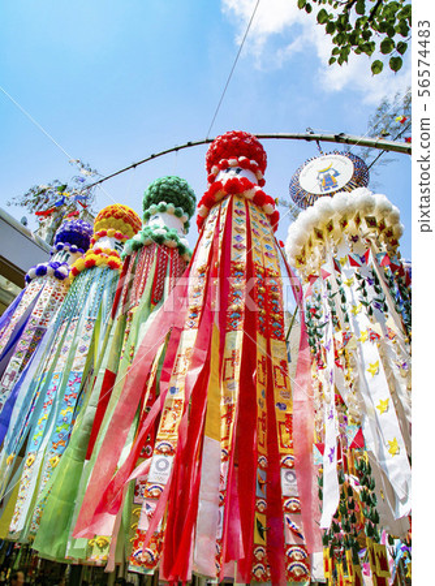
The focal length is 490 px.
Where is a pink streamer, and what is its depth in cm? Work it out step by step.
Position in the image: (304, 431)
Endpoints: (280, 249), (311, 551)
Size in the image = √((311 - 280)² + (551 - 249)²) = 304 px
Physical size ≈ 222.7 cm
Distance = focal length × physical size / size in the image = 490 × 222.7 / 304 = 359.0 cm
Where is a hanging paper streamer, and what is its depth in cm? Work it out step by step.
Position in the image: (357, 371)
Endpoints: (349, 195), (377, 582)
Size in the image = √((377 - 349)² + (582 - 195)²) = 388 px
Physical size ≈ 293.8 cm
Distance = focal length × physical size / size in the image = 490 × 293.8 / 388 = 371.0 cm
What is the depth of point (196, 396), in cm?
363.9
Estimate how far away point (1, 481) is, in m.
4.699
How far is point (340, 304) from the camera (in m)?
4.024
